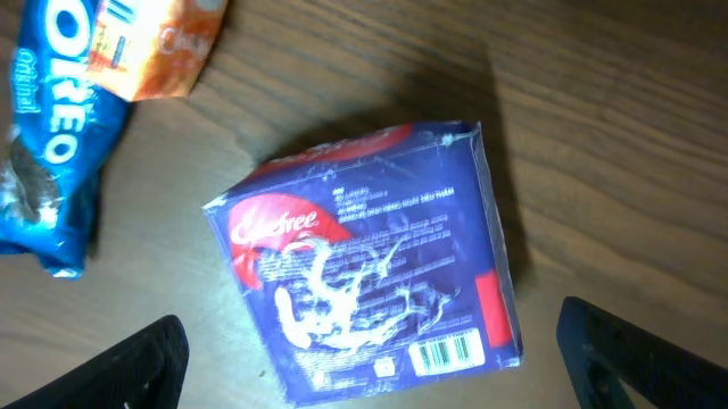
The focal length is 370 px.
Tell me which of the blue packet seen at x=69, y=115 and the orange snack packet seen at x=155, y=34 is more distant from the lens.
The blue packet
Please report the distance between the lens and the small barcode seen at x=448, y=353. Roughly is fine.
7 inches
